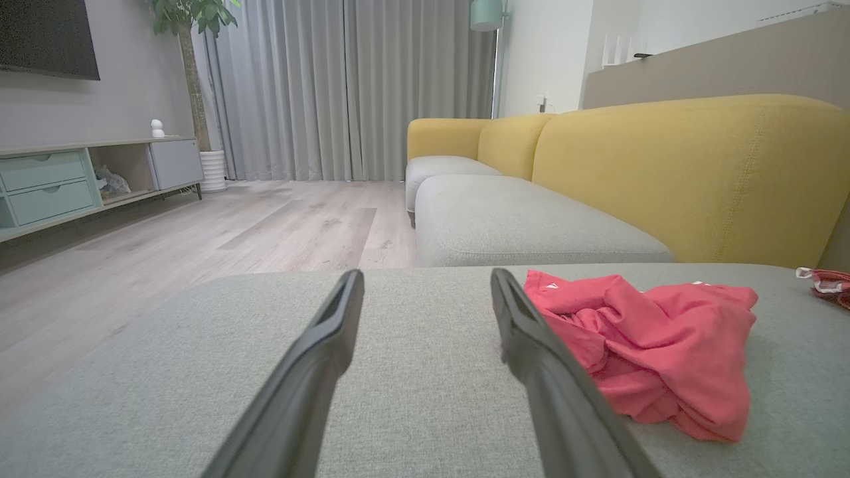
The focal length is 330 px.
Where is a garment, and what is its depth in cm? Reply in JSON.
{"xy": [657, 351], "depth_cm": 21.8}
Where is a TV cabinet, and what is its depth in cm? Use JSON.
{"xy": [80, 180], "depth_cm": 157.2}
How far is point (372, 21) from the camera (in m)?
3.19
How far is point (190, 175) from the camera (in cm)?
241.4
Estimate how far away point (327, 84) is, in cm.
333.7
